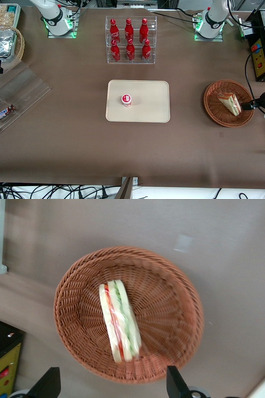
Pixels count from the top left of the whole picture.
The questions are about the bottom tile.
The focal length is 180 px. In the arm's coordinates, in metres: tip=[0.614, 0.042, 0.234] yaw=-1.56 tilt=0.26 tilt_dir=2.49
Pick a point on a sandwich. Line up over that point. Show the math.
Sandwich: pixel (120, 321)
Where the gripper would land: (136, 288)
Gap right in the picture ≈ -0.020 m
Gap up in the picture ≈ -0.037 m
Picture right, in the arm's axes = (cos(yaw), sin(yaw)) = (cos(-1.56), sin(-1.56)) = (0.011, -1.000)
Picture up, in the arm's axes = (-sin(yaw), cos(yaw)) = (1.000, 0.011)
Move = gap right × picture right + gap up × picture up = -0.020 × (0.011, -1.000) + (-0.037) × (1.000, 0.011) = (-0.037, 0.020) m
Target = tip + move = (0.614, 0.042) + (-0.037, 0.020) = (0.577, 0.062) m
Length of the move = √((-0.037)² + 0.020²) = 0.042 m
Lined up already (within 0.02 m)? 0.042 ≥ 0.02, so no
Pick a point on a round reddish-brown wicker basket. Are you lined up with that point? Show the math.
Round reddish-brown wicker basket: pixel (166, 305)
Where the gripper would land: (136, 288)
Gap right in the picture ≈ 0.062 m
Gap up in the picture ≈ -0.034 m
Picture right, in the arm's axes = (cos(yaw), sin(yaw)) = (cos(-1.56), sin(-1.56)) = (0.011, -1.000)
Picture up, in the arm's axes = (-sin(yaw), cos(yaw)) = (1.000, 0.011)
Move = gap right × picture right + gap up × picture up = 0.062 × (0.011, -1.000) + (-0.034) × (1.000, 0.011) = (-0.033, -0.062) m
Target = tip + move = (0.614, 0.042) + (-0.033, -0.062) = (0.581, -0.020) m
Length of the move = √((-0.033)² + (-0.062)²) = 0.070 m
Lined up (within 0.02 m)? 0.070 ≥ 0.02, so no
